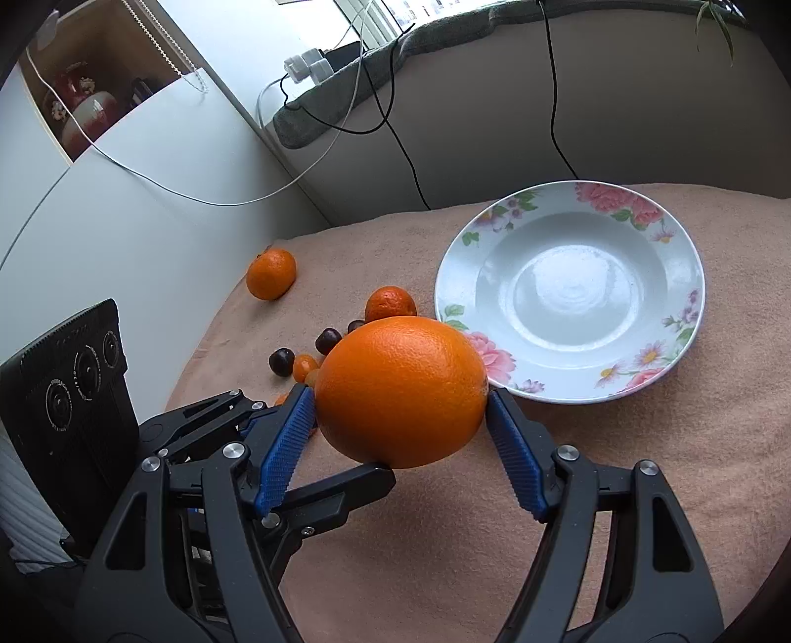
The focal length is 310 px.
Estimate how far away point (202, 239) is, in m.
0.42
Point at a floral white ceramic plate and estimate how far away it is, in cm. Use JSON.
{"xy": [575, 287], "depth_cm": 18.0}
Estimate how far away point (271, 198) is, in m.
0.53
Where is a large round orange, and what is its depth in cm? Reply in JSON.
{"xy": [402, 387], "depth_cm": 9.8}
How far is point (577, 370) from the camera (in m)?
0.14
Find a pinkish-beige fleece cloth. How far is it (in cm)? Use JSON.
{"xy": [432, 563], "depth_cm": 12.0}
